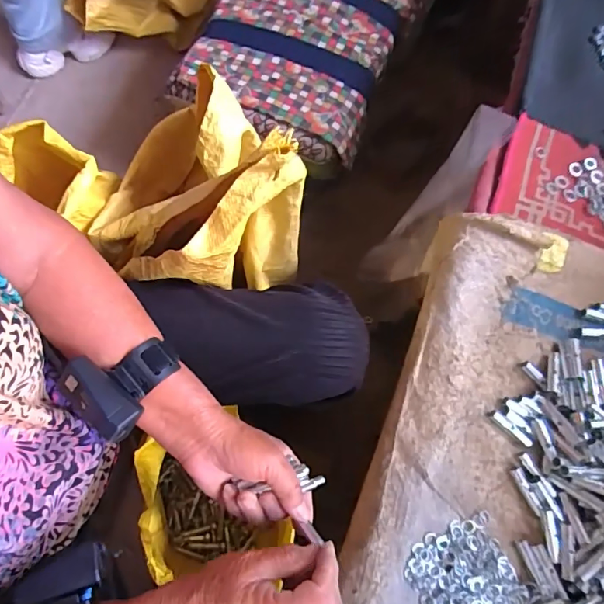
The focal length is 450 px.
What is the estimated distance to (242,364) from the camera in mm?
431

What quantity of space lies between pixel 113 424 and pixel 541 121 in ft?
1.78

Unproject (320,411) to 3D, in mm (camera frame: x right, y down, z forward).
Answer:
(30, 220, 908)

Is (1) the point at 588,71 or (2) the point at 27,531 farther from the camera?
(1) the point at 588,71

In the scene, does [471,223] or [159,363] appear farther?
[471,223]

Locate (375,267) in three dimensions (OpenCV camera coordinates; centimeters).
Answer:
(8.7, -4.2, 59.7)

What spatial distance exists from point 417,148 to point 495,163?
1.820 ft

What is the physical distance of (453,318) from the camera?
466 millimetres

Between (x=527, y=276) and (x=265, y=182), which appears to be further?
(x=527, y=276)

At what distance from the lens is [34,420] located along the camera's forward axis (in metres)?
0.32

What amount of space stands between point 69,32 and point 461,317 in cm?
112.0

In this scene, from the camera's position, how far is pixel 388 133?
1075 mm

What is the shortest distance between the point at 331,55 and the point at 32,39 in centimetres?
75.5

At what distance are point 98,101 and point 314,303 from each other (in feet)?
3.46

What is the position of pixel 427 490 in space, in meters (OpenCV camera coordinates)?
(0.108, 0.169, 0.415)

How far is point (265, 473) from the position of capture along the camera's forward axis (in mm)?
358

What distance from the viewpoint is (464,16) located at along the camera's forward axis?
3.783ft

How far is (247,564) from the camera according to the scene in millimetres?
321

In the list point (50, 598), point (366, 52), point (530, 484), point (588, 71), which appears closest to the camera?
point (50, 598)

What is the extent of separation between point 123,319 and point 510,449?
36.9 cm

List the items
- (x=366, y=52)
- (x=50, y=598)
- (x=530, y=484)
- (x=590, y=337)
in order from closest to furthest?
(x=50, y=598), (x=530, y=484), (x=590, y=337), (x=366, y=52)

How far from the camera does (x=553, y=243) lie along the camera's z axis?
49.2 centimetres

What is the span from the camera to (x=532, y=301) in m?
0.49
